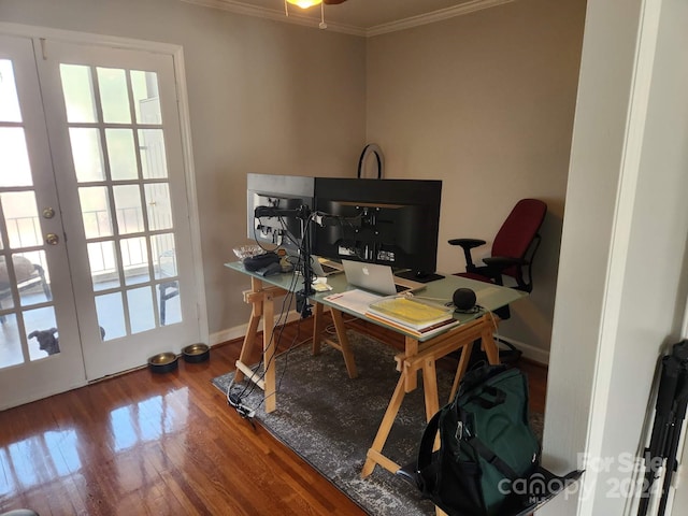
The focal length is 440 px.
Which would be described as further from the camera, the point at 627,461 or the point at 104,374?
the point at 104,374

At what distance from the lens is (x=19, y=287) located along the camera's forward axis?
260 cm

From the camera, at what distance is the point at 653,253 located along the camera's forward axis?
1342 millimetres

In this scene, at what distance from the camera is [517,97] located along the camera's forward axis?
9.80 ft

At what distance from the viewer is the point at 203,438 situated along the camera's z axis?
237cm

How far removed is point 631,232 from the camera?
1194mm

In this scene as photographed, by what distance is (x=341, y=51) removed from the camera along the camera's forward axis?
3.78 metres

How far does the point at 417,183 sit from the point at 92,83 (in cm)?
213

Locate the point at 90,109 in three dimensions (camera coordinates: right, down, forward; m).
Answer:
(-1.54, -0.90, 2.69)

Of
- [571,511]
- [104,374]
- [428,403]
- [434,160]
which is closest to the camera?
[571,511]

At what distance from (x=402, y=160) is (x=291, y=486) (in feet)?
8.89

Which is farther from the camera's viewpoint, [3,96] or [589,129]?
[3,96]

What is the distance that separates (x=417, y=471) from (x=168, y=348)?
2.37 metres

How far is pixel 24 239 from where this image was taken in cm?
257

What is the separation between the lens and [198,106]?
307 cm

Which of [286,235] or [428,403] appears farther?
[286,235]

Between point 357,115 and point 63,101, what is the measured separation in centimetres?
230

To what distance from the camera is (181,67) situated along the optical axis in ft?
9.68

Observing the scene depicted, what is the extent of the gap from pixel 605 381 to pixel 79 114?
2977mm

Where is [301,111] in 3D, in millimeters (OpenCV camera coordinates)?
(-348, -1203, 3637)

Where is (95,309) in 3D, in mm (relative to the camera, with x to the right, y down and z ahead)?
(-1615, 331, 2879)

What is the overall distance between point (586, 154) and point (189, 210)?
266 cm

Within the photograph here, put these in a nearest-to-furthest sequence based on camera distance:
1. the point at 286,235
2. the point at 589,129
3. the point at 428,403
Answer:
the point at 589,129 → the point at 428,403 → the point at 286,235
